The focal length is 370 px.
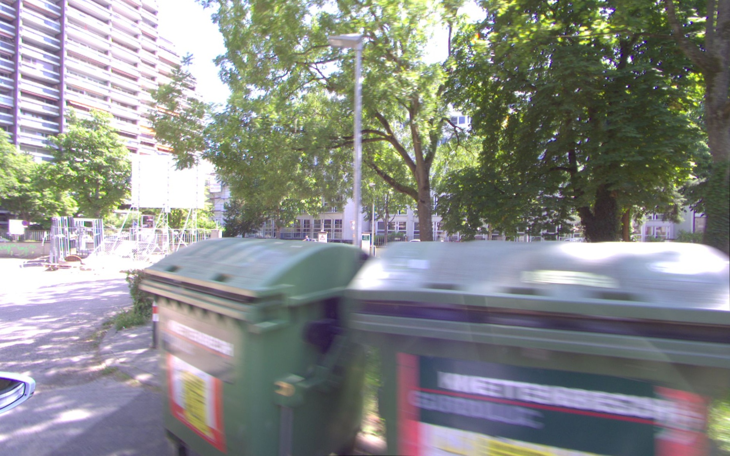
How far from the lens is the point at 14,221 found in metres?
53.1

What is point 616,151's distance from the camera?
39.1 feet

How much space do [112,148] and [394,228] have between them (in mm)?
41972

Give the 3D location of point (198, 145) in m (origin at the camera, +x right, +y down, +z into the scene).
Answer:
(-3.88, -1.99, 8.65)

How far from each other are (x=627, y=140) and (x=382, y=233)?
46.0 meters

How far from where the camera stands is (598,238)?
1453 centimetres

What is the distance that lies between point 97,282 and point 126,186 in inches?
827

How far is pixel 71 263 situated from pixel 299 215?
4006cm

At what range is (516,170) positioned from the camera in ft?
51.2

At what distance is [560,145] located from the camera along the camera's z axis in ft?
43.0

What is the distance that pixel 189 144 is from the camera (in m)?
8.44

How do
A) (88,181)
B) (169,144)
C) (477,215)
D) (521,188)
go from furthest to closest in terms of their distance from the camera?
(88,181) → (477,215) → (521,188) → (169,144)

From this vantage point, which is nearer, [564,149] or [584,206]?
[584,206]

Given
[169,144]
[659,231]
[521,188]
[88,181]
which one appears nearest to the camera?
[169,144]

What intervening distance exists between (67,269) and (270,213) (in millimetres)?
33944

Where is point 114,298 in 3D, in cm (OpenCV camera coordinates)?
(-645, 156, 959)

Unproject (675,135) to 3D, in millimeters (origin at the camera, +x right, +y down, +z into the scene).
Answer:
(9204, -2857, 11097)

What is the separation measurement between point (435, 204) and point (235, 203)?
42220mm

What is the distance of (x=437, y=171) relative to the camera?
64.3 ft

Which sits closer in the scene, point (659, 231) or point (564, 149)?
point (564, 149)

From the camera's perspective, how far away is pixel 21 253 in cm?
2627

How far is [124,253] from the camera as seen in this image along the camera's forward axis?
23.0 meters

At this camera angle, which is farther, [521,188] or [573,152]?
[573,152]
